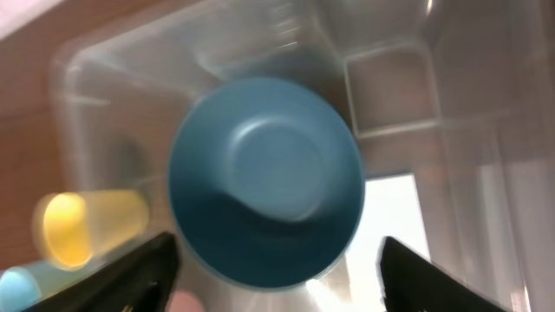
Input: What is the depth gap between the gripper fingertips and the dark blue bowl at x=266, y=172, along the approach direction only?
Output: Looks like 17.1 centimeters.
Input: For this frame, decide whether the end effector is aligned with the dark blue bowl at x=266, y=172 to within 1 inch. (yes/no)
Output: No
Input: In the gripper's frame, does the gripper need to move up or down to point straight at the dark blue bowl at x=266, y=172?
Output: Move the gripper down.
